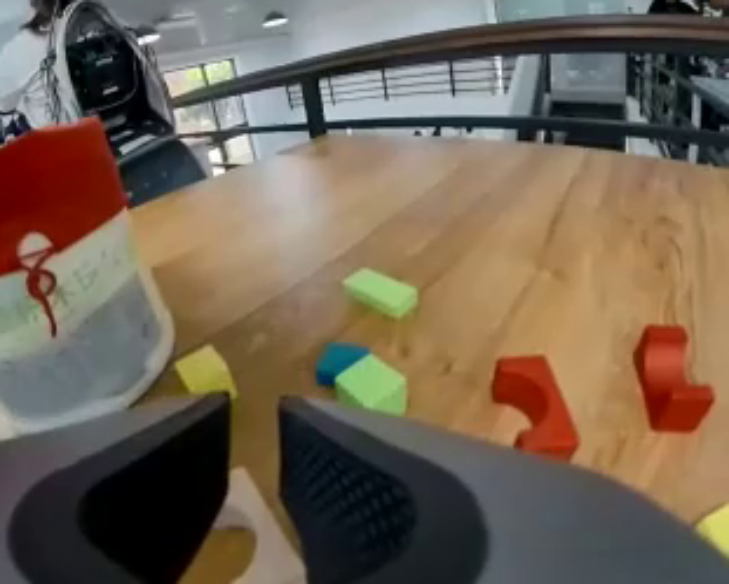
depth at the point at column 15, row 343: 0.15 meters
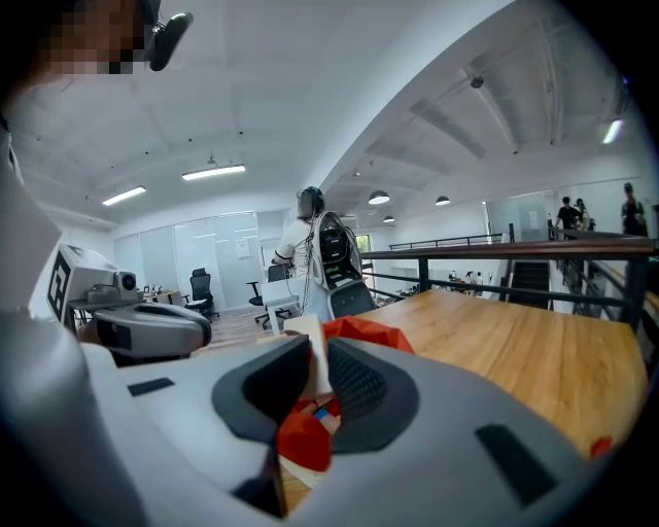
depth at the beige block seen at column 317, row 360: 0.10 meters
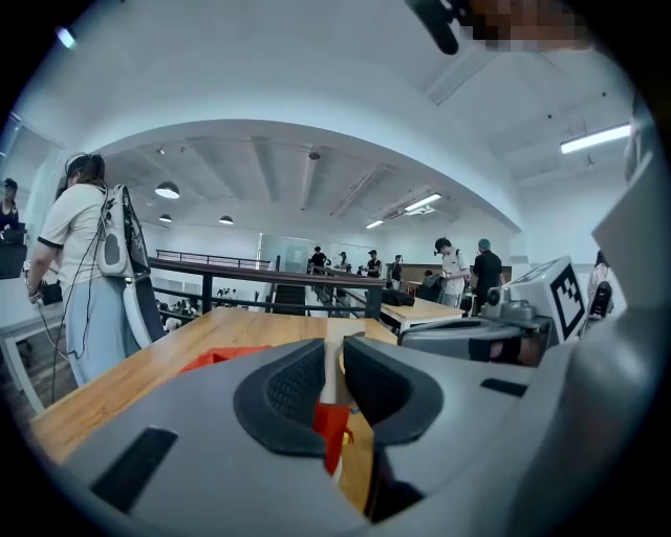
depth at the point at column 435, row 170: 1.33 meters
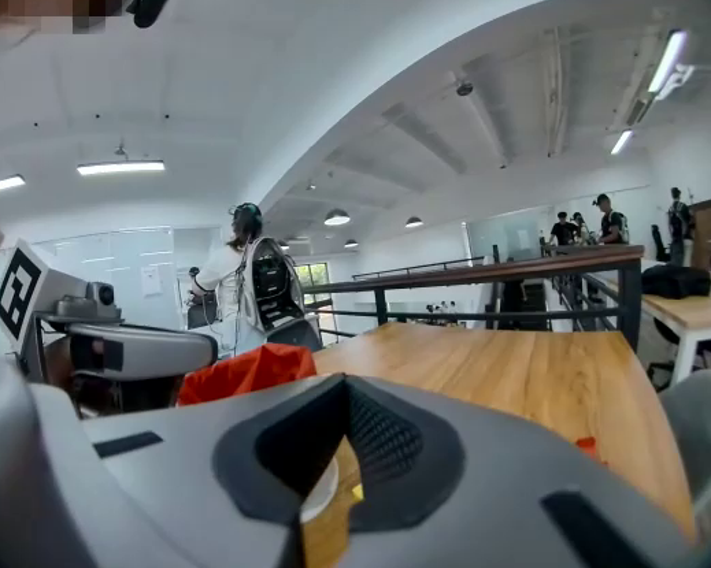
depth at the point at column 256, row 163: 2.22 meters
